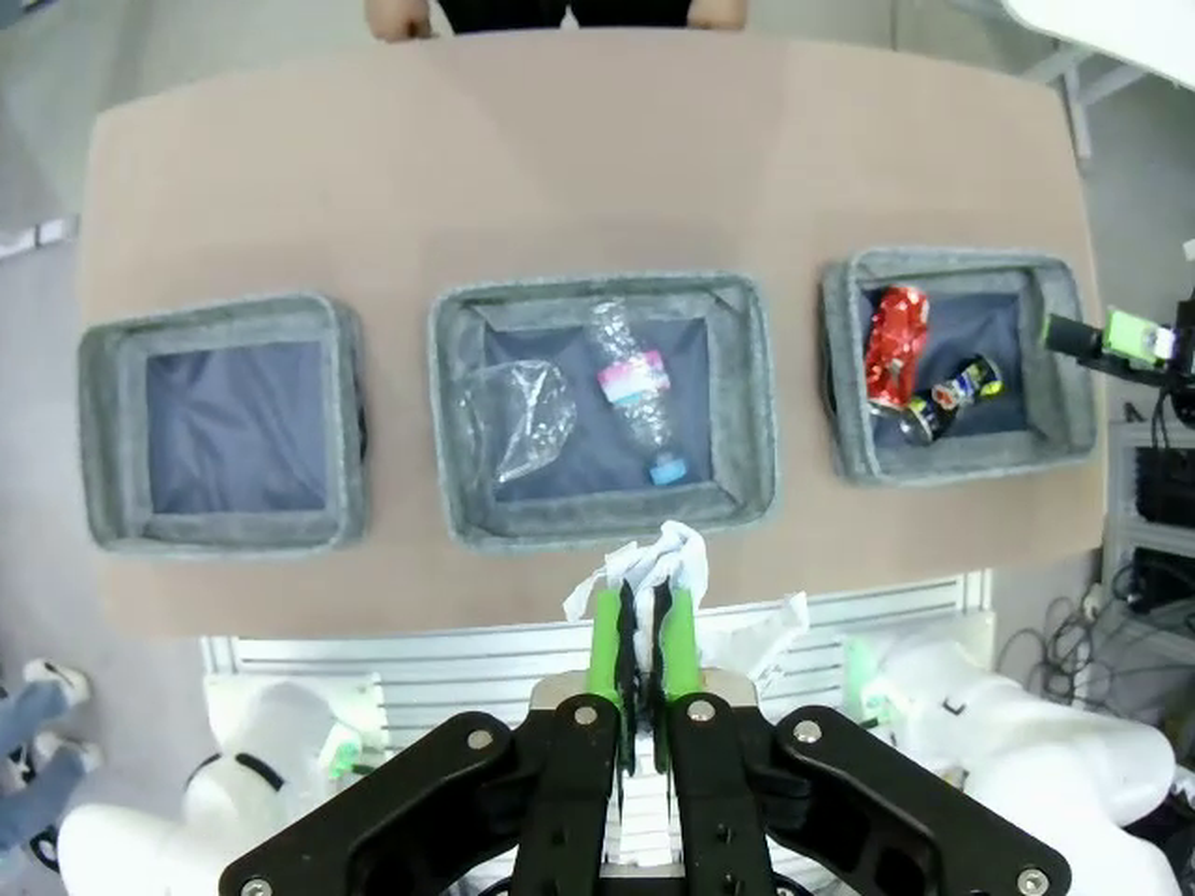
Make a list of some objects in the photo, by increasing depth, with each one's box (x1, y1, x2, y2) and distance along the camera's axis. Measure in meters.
clear plastic bottle: [588, 301, 687, 485], 0.576 m
gray fabric bin: [78, 293, 366, 558], 0.594 m
black crushed can: [900, 355, 1005, 446], 0.608 m
gray fabric bin: [429, 273, 779, 551], 0.623 m
gray fabric bin: [822, 246, 1098, 485], 0.651 m

